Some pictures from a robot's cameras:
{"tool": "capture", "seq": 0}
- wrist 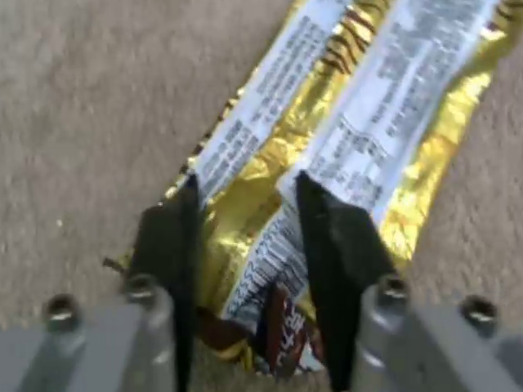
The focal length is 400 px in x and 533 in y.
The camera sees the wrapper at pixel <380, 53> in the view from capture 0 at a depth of six inches.
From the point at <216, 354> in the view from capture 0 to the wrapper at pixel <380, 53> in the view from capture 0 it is four inches.
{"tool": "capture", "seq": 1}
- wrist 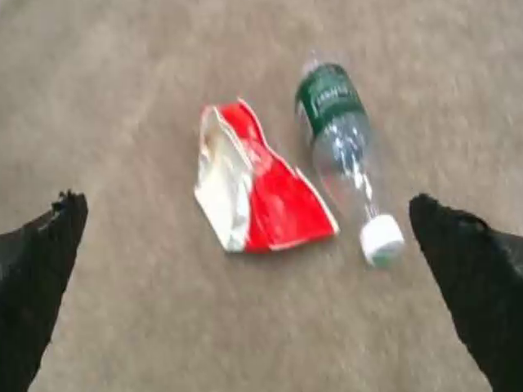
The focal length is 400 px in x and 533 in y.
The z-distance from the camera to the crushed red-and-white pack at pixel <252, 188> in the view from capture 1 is thirteen inches.
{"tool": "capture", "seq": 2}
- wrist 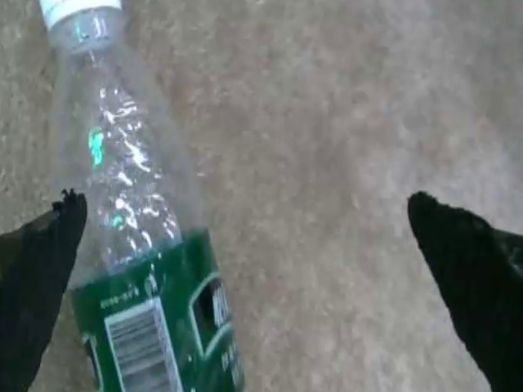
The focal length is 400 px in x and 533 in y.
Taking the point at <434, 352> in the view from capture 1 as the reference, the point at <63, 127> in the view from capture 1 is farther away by six inches.
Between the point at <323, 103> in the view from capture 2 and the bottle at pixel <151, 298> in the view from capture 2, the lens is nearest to the bottle at pixel <151, 298> in the view from capture 2.
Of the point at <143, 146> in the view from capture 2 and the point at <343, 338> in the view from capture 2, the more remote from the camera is the point at <343, 338> in the view from capture 2.
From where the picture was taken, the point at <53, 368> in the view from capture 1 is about twelve inches away.
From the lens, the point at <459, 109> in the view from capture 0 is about six inches away.
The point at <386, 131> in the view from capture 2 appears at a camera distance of ten inches.
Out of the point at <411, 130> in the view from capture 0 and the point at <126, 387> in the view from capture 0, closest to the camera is the point at <126, 387> in the view from capture 0.
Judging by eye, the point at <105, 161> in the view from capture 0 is five inches from the camera.
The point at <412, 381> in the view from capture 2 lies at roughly eleven inches from the camera.
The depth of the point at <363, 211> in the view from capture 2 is ten inches.
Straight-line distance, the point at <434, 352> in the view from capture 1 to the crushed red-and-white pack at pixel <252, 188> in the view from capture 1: seven inches.
